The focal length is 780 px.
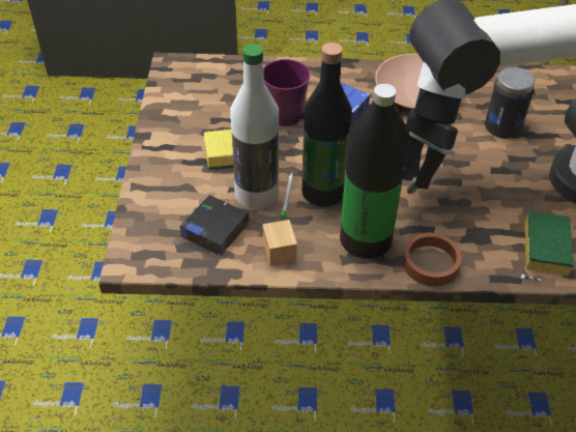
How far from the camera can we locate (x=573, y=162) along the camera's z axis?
1.352 m

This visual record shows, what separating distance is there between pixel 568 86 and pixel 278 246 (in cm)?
75.4

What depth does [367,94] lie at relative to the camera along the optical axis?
1434 millimetres

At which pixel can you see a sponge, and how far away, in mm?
(548, 243), 1253 mm

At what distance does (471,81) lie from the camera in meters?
1.172

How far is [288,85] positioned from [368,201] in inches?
16.35

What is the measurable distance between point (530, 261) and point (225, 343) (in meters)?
0.895

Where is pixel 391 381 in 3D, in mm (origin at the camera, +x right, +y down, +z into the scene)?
(244, 393, 1839)

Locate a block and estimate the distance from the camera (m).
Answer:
[280,242], 1.232 m

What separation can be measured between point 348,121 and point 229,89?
40.7 centimetres

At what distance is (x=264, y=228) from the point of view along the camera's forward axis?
4.108 ft

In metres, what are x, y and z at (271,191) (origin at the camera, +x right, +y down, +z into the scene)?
(-0.027, -0.042, 1.323)

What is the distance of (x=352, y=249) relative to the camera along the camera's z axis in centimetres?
126.2

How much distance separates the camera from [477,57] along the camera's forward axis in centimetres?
113.9

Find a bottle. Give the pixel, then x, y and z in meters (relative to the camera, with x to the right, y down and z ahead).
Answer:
(326, 134), at (0.061, -0.128, 1.221)

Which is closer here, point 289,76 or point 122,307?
point 289,76

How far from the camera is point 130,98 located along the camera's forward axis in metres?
2.530

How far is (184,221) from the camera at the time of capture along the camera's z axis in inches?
50.41
